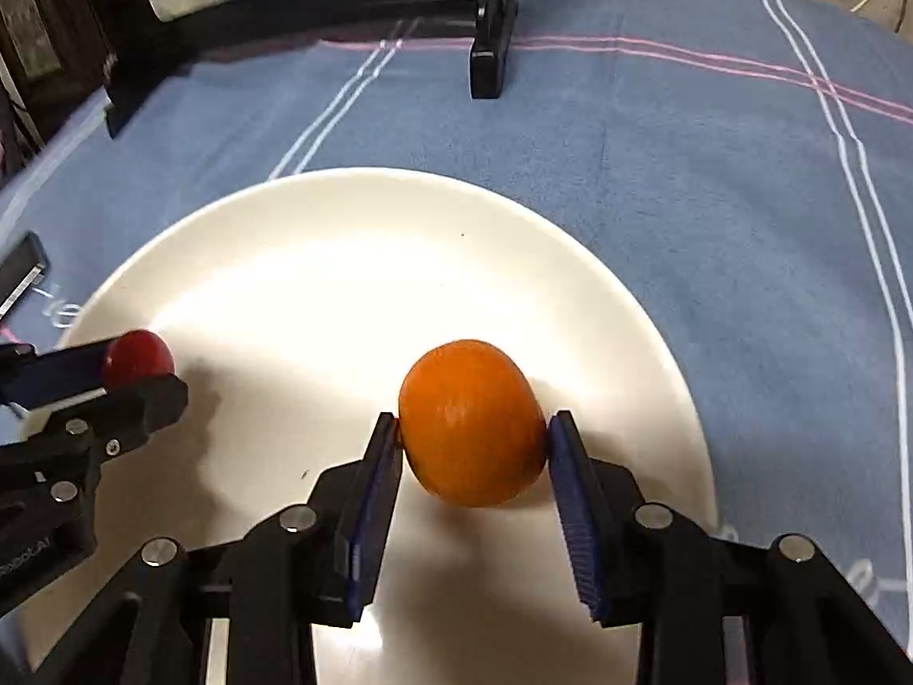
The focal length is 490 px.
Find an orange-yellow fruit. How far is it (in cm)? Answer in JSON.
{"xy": [473, 430], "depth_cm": 10.6}
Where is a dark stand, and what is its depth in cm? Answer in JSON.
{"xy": [147, 47], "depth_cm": 33.3}
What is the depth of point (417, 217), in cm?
17.9
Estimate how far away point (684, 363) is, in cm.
15.8
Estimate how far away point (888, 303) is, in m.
0.153
